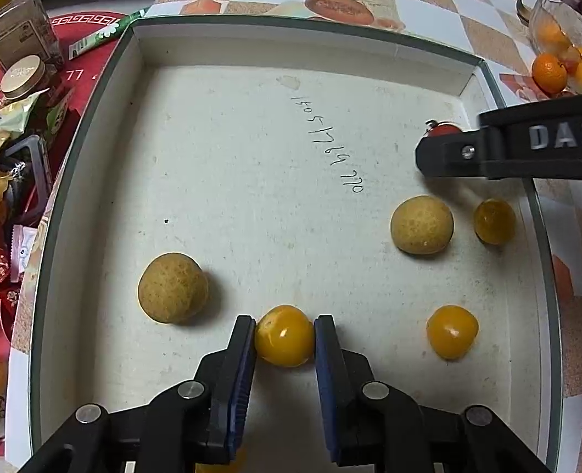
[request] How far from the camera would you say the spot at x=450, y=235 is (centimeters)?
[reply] 13.4
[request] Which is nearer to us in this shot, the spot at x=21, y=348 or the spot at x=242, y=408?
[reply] spot at x=242, y=408
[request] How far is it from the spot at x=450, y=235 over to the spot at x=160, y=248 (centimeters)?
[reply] 12.4
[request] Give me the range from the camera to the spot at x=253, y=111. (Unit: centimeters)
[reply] 16.5
